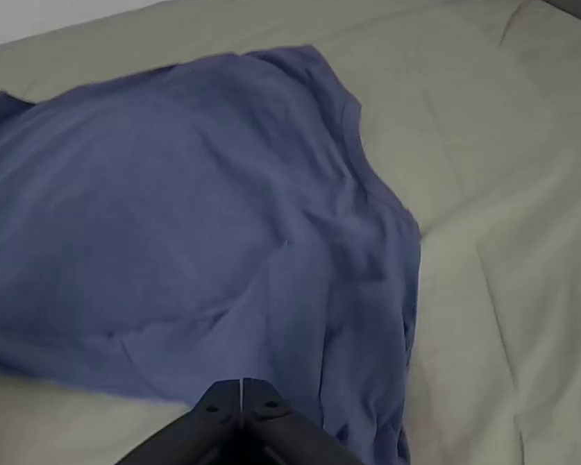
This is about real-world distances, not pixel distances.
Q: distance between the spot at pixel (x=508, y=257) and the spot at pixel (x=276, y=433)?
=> About 28.3 centimeters apart.
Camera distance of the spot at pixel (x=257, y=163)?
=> 36.4 centimeters from the camera.
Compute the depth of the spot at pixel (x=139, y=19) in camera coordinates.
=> Its depth is about 81.4 centimeters.
